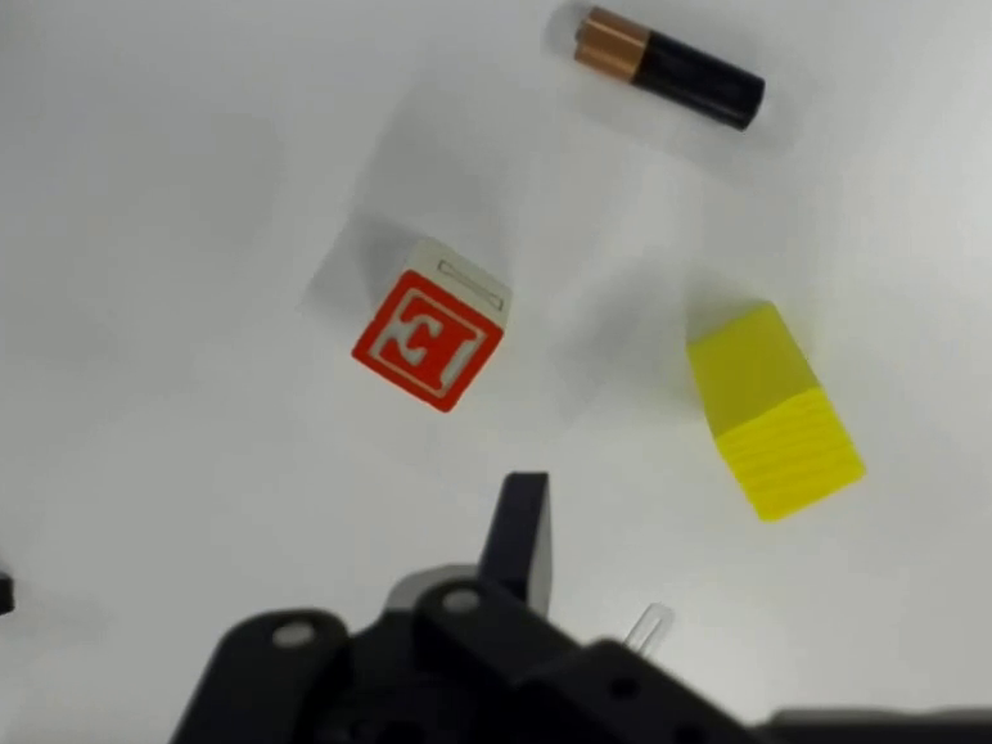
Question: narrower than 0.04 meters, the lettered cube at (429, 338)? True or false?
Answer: True

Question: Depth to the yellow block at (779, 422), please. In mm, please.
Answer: Approx. 212 millimeters

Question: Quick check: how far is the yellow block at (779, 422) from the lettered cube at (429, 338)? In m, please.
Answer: Approx. 0.087 meters

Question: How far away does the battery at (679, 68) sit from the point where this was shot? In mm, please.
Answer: Approx. 226 millimeters

